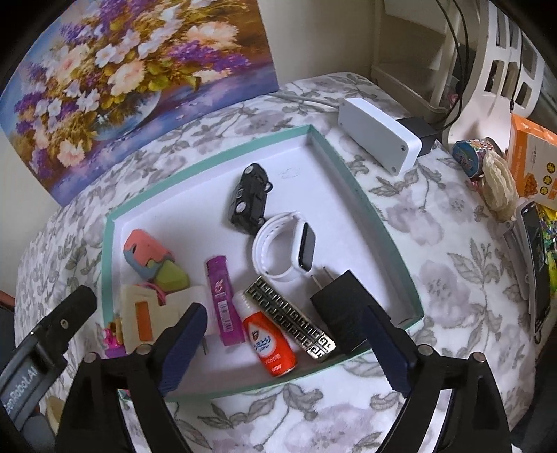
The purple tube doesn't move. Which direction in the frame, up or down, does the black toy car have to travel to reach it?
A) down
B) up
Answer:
A
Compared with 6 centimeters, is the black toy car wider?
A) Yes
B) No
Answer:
B
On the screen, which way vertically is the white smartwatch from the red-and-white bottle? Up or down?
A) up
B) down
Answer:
A
